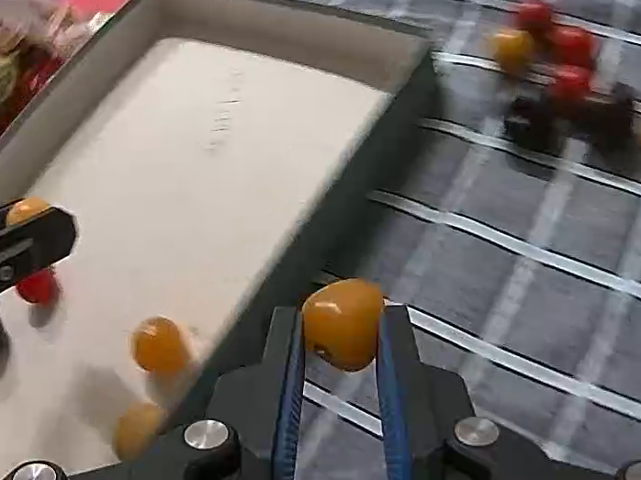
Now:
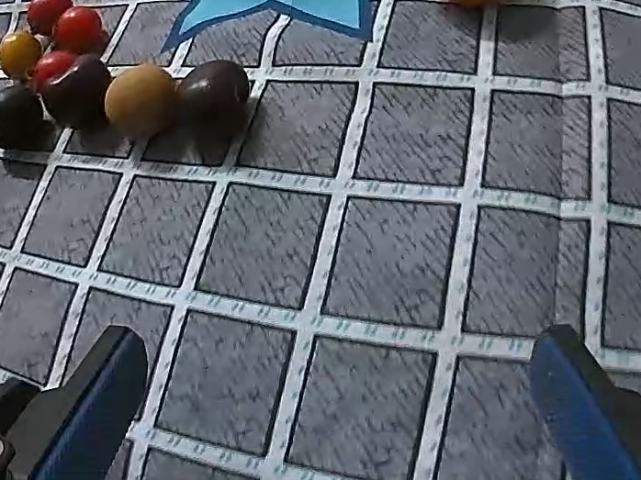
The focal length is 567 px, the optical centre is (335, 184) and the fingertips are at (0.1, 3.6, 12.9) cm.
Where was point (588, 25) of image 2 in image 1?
out of view
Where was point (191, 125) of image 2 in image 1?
out of view
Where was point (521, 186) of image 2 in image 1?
out of view
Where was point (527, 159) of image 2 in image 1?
out of view
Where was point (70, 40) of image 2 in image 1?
[574, 57]
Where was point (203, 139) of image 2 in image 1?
out of view
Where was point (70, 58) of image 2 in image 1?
[591, 76]
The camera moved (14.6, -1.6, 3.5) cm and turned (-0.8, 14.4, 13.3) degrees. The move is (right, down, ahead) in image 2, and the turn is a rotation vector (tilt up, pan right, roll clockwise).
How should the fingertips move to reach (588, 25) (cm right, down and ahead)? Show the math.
In image 1: out of view, so can't triangulate
Estimated depth ≈ 18.4 cm
Right of the camera ≈ 9.1 cm
Down from the camera ≈ -5.8 cm
From the fingertips = (right, down, depth) - fingertips = (9.1, -5.8, 18.4) - (0.1, 3.6, 12.9) = (9.0, -9.4, 5.5) cm
Between the fingers? no
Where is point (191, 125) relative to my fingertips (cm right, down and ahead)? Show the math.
In image 1: out of view, so can't triangulate
Estimated depth ≈ 18.4 cm
Right of the camera ≈ -4.8 cm
Down from the camera ≈ -2.0 cm
From the fingertips = (right, down, depth) - fingertips = (-4.8, -2.0, 18.4) - (0.1, 3.6, 12.9) = (-4.9, -5.6, 5.5) cm
Between the fingers? no
